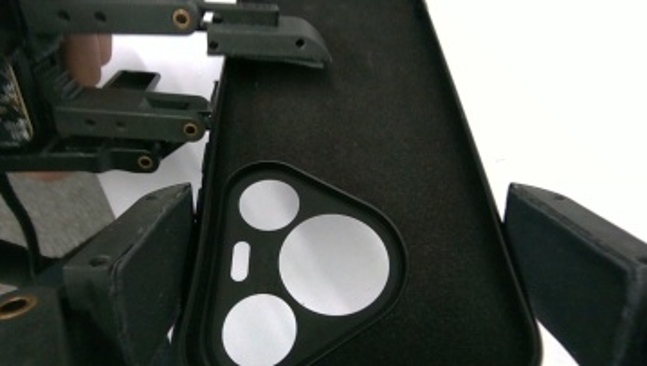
Q1. Can you measure the black phone case near (357,188) to point (130,283)?
[A] 60 millimeters [B] 40 millimeters [C] 26 millimeters [D] 90 millimeters
A1. A

Q2. Which object lies further away from the lens, point (635,92) or the black phone case near (357,188)?
[A] the black phone case near (357,188) [B] point (635,92)
A2. B

Q3. Would you say point (141,132) is behind point (130,283), depth-wise, from the camera's view?
[A] No [B] Yes
A3. B

Q4. Of the two, point (601,4) and point (222,262), which is closest to the camera?
[A] point (601,4) [B] point (222,262)
A4. B

Q5. i need the depth for point (402,76)
[A] 63 millimeters [B] 138 millimeters [C] 29 millimeters [D] 13 millimeters
A5. B

Q6. distance from camera to point (226,269)?
[A] 91 millimeters [B] 47 millimeters
A6. A

